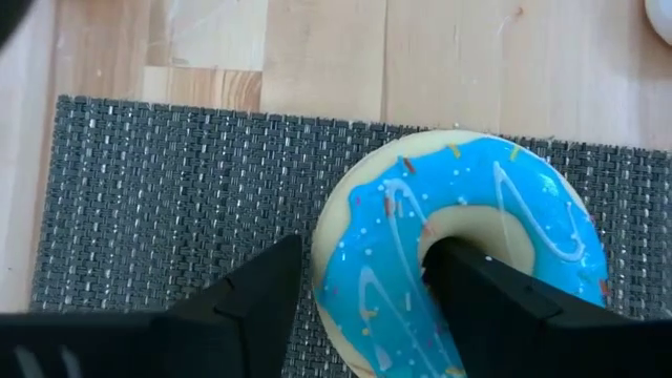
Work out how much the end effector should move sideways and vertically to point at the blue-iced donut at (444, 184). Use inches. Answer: 0.7 inches to the right, then 1.0 inches up.
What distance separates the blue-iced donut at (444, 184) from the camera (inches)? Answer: 3.6 inches.
